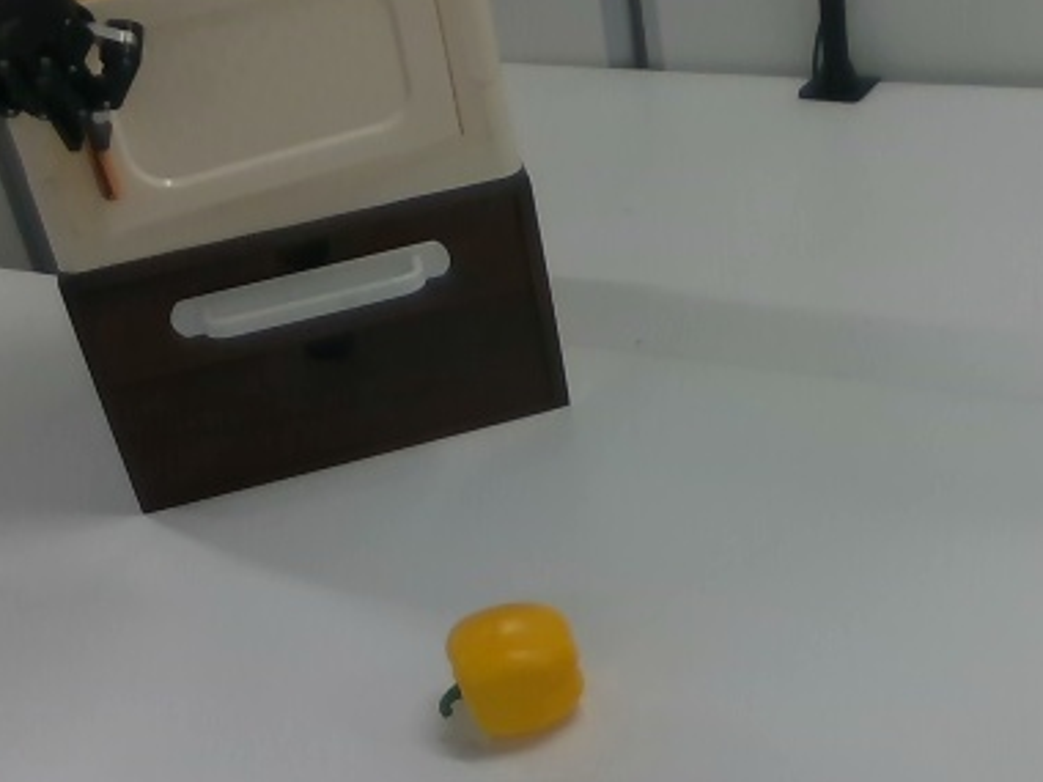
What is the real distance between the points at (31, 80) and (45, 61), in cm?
3.8
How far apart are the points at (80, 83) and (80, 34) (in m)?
0.05
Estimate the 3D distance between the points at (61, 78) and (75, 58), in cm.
1.6
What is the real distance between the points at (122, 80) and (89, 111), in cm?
4.0
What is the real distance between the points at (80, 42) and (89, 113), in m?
0.07
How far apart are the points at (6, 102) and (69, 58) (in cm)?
6.5
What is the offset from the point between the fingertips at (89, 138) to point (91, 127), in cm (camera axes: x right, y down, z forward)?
1.1, -0.2, -2.7
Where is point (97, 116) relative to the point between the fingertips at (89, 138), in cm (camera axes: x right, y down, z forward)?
1.5, -0.9, -3.1
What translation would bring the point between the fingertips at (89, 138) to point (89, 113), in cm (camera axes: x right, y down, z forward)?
1.4, -0.8, -4.2
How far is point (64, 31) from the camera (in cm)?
99.4
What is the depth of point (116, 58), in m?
1.02
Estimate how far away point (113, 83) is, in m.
1.04
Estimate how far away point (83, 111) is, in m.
1.06
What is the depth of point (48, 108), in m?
1.06
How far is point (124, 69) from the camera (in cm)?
102.6
